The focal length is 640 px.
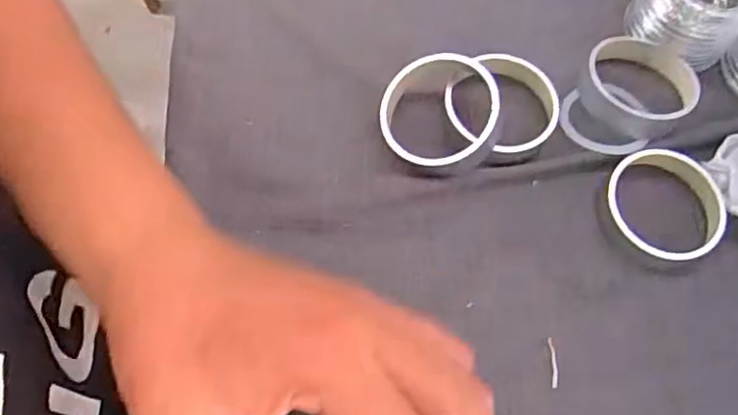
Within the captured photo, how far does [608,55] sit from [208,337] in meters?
0.299

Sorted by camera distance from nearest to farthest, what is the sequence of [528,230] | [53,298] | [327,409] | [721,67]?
1. [327,409]
2. [53,298]
3. [528,230]
4. [721,67]

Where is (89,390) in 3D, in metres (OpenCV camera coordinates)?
(-0.124, 0.082, 0.291)

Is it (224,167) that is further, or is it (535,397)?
(224,167)

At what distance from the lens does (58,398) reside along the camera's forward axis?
257 millimetres

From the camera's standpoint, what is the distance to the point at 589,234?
351 millimetres

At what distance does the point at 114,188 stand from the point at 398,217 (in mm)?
149

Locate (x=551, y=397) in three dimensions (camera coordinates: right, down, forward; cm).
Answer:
(9.0, 9.4, 31.4)

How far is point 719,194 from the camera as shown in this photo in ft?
1.136

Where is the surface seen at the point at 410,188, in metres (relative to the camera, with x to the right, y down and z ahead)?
(0.023, -0.011, 0.353)

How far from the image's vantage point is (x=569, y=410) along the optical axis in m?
0.313

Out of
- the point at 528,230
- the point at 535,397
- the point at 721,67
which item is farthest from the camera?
the point at 721,67

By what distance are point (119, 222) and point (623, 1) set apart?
1.103ft

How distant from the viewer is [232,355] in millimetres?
205

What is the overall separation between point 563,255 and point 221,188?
0.188m

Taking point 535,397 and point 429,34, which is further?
point 429,34

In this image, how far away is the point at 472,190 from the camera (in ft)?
1.165

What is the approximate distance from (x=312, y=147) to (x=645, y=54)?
20.7 centimetres

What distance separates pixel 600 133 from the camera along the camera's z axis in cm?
36.5

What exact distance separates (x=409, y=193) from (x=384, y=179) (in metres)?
0.016

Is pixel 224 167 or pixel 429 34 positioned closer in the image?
pixel 224 167

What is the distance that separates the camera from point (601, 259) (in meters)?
0.347

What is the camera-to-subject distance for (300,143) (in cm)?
35.9
